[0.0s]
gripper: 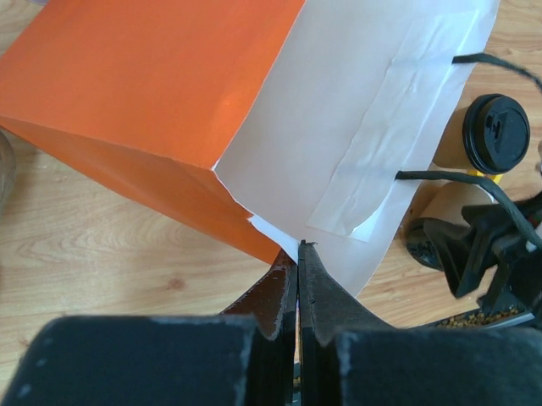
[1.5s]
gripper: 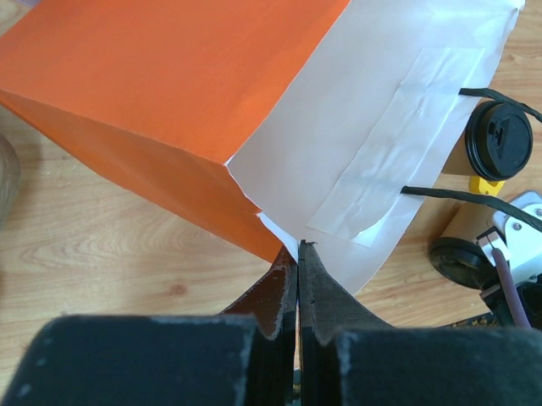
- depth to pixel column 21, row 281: 32.9 cm
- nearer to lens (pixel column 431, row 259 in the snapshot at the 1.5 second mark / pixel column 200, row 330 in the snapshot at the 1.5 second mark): Pixel column 200, row 330 in the snapshot at the 1.5 second mark
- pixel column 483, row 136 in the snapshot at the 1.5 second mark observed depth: 36.0 cm
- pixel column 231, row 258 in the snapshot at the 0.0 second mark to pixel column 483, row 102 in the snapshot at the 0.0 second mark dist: 31.6 cm
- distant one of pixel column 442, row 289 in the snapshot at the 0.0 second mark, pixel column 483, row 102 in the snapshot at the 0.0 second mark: Pixel column 442, row 289 in the snapshot at the 0.0 second mark
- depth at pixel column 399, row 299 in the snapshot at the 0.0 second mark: 45.7 cm
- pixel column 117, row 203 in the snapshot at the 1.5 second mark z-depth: 35.1 cm
